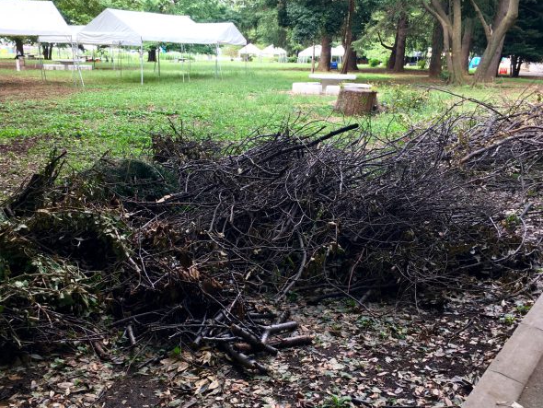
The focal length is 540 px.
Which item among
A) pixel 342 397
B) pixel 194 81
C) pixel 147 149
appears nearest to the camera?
pixel 342 397

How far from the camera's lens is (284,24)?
30123mm

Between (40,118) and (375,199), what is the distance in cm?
972

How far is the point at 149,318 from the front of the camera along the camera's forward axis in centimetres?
351

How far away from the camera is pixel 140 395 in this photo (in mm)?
2887

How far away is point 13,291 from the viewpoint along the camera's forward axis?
3.04 m

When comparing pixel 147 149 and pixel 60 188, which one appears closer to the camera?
pixel 60 188

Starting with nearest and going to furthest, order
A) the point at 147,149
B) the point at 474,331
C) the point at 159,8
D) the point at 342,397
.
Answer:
the point at 342,397 → the point at 474,331 → the point at 147,149 → the point at 159,8

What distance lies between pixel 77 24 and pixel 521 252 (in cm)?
4828

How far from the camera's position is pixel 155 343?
132 inches

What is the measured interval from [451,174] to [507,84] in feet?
79.0

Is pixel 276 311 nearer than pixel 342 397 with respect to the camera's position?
No

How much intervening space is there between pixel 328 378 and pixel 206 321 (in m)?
0.85

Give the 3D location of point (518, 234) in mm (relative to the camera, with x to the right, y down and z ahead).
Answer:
(2333, 288, 5173)

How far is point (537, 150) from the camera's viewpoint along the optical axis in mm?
7499

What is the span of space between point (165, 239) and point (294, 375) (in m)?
1.35

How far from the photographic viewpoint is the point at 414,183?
4789 mm

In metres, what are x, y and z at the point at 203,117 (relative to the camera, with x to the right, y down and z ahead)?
(-1.58, -2.01, 12.45)

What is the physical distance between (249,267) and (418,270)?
4.34 feet

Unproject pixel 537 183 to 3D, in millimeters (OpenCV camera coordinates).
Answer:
(3323, -253, 6870)

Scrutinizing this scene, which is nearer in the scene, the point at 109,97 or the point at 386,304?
the point at 386,304

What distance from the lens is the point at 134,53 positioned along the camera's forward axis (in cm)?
6713

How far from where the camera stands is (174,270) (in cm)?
346
